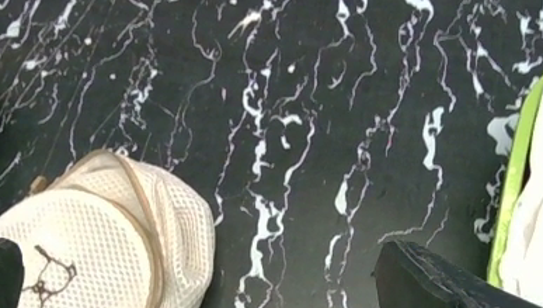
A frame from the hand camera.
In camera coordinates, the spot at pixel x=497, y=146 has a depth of 18.0 inches.
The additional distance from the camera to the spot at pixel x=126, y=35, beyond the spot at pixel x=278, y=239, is 3.9 inches.
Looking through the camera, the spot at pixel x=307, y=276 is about 17.0 inches away.
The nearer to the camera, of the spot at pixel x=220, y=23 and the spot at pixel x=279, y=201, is the spot at pixel x=279, y=201.
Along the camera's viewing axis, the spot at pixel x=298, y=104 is 19.4 inches out.
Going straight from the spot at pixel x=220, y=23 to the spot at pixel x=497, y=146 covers 9.8 inches.
